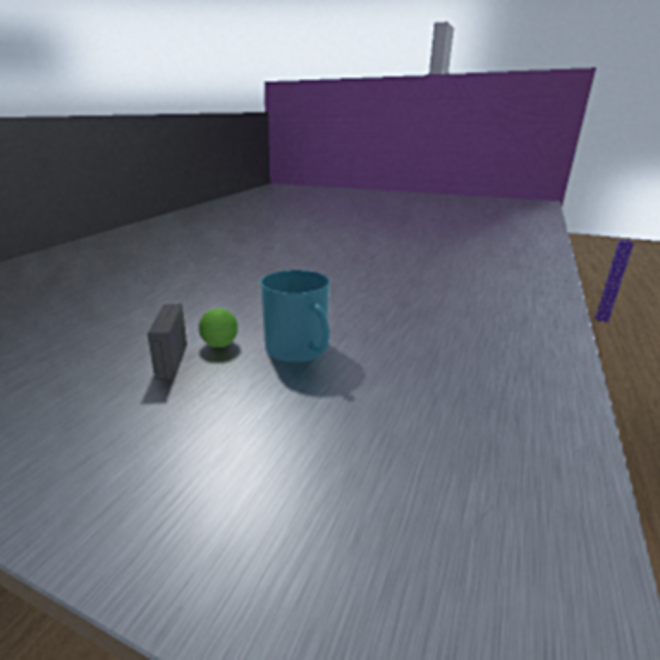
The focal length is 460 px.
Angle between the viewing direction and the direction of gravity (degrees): 64°
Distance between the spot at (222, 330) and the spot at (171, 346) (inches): 3.4 in
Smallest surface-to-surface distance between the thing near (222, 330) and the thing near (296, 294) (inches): 1.4 in
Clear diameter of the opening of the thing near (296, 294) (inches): 3.6 in
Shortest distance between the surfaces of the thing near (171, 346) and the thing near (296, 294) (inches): 4.4 in
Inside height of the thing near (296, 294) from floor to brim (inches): 3.6 in
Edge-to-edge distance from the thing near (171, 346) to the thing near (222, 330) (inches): 0.8 in
